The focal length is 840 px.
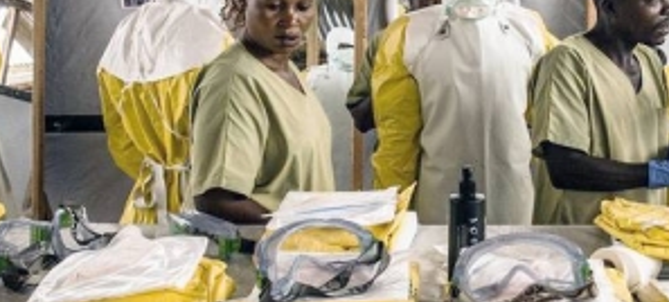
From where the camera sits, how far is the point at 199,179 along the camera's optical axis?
2045 millimetres

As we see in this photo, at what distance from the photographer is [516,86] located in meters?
2.91

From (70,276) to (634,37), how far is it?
163 centimetres

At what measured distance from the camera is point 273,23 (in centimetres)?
217

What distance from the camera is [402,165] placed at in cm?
301

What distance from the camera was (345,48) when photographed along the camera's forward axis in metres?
4.33

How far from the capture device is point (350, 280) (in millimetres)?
1462

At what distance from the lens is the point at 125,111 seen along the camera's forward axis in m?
3.05

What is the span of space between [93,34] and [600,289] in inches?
145

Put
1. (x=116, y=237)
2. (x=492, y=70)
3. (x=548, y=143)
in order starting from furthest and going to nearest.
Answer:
(x=492, y=70)
(x=548, y=143)
(x=116, y=237)

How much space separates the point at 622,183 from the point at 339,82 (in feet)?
6.96

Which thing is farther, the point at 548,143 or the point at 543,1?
the point at 543,1

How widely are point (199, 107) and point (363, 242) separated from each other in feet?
2.40

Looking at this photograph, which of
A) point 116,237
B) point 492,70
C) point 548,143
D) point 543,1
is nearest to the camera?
point 116,237

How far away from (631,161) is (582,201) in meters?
0.19

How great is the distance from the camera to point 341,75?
4.18 m

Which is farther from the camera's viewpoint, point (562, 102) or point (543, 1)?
point (543, 1)

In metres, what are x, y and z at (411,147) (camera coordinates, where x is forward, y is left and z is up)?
(3.00, -0.28, 0.01)

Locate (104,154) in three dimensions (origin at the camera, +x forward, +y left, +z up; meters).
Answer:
(4.63, 1.20, -0.02)

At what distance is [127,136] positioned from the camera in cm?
330

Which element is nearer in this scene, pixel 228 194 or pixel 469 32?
pixel 228 194

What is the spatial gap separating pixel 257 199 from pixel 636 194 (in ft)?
3.47

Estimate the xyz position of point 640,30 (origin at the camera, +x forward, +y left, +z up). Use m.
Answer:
(2.32, -0.87, 0.34)
